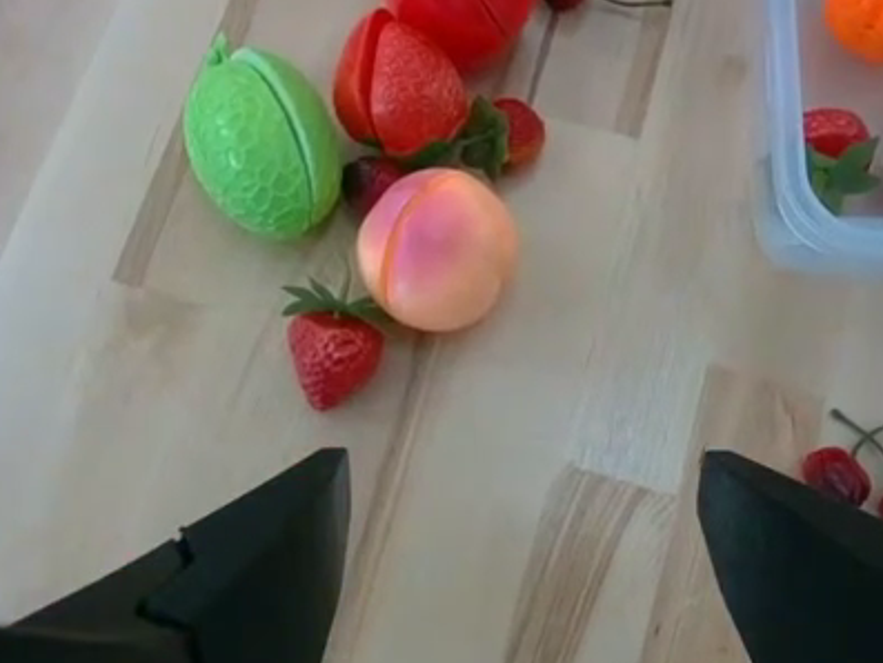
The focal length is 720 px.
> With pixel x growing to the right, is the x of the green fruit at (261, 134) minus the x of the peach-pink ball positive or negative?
negative
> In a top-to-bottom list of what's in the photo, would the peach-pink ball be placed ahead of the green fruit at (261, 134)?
no
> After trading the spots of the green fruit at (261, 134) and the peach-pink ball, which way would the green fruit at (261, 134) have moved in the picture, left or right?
right
